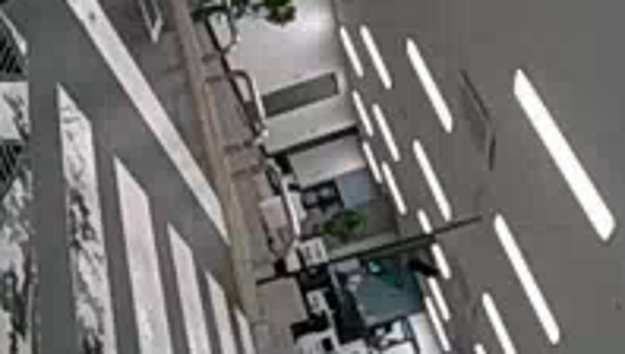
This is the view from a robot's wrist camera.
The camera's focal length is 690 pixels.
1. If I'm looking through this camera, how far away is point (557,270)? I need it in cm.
Approximately 573.2 cm
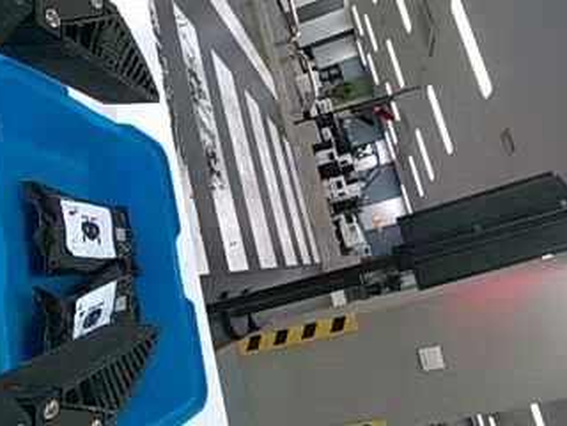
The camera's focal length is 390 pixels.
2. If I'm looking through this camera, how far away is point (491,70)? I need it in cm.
Approximately 398.8 cm
